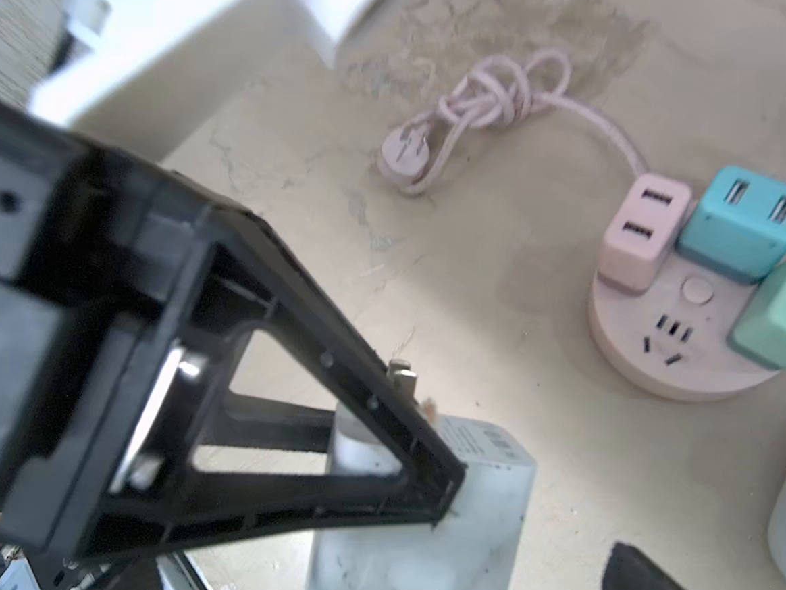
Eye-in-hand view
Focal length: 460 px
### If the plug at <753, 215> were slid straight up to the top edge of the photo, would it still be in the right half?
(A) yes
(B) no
(A)

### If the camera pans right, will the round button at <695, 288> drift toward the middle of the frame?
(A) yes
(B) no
(A)

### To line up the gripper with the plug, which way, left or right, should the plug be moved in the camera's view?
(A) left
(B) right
(A)

